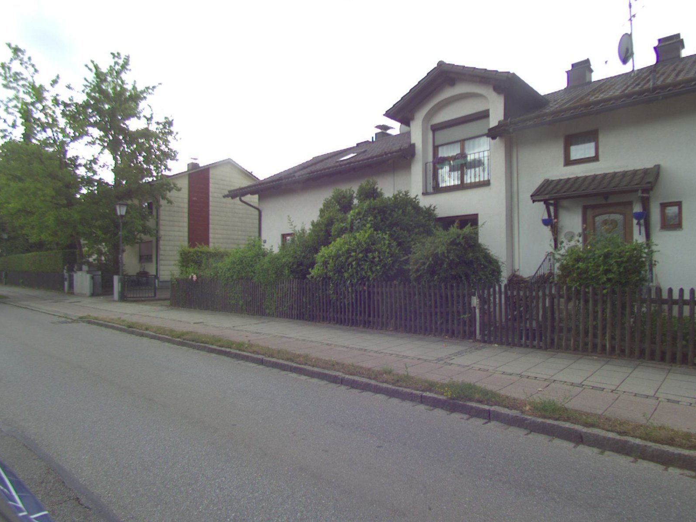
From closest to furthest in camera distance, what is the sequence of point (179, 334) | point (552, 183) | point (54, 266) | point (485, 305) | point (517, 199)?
point (485, 305) → point (179, 334) → point (552, 183) → point (517, 199) → point (54, 266)

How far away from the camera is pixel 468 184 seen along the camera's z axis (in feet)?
41.9

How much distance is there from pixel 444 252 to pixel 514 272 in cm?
433

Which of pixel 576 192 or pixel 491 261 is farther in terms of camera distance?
pixel 576 192

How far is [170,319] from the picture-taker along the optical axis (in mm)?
12225

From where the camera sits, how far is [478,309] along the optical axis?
768 centimetres

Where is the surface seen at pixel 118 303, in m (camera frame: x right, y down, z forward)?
(-9.70, 1.75, 18.50)

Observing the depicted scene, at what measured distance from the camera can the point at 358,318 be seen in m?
9.59

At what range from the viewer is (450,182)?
13403 mm

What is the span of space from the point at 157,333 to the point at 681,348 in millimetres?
9284

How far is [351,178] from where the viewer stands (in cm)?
1593

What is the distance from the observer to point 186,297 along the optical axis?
15.0 m

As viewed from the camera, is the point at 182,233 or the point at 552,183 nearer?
the point at 552,183

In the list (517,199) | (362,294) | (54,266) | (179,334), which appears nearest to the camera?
(179,334)

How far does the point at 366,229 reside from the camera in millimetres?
10355

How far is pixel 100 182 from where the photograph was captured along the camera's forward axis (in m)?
25.6

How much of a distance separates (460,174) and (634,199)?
15.0ft

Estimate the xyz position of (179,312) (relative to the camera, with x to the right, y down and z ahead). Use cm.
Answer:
(-548, 163, 1423)

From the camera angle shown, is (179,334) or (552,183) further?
(552,183)

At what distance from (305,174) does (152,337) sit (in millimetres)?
9641

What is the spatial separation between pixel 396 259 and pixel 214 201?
22.5 metres

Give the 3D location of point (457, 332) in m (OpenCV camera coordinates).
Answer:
(2.14, 1.36, 8.53)

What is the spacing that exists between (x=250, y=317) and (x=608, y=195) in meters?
9.44
